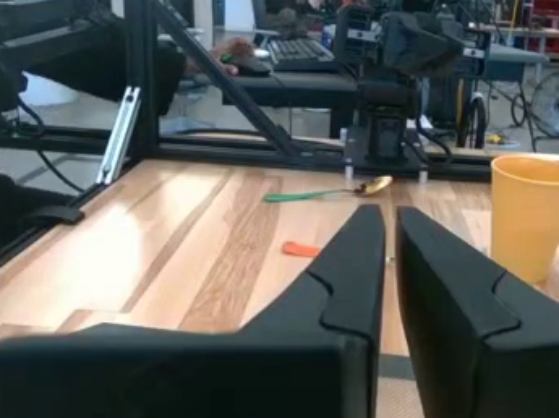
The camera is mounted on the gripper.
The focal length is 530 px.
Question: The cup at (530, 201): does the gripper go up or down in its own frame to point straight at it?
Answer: down

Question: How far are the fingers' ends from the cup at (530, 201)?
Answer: ~15.6 inches

